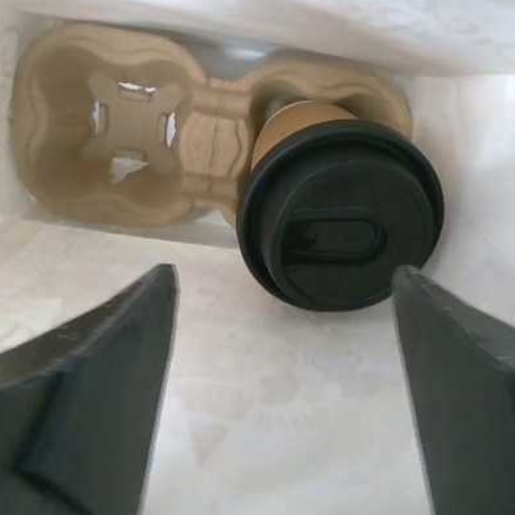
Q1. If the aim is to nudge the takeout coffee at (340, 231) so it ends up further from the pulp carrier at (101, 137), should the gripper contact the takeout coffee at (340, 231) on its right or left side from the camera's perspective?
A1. left

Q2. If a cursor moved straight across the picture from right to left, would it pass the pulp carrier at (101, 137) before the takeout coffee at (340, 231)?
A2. no

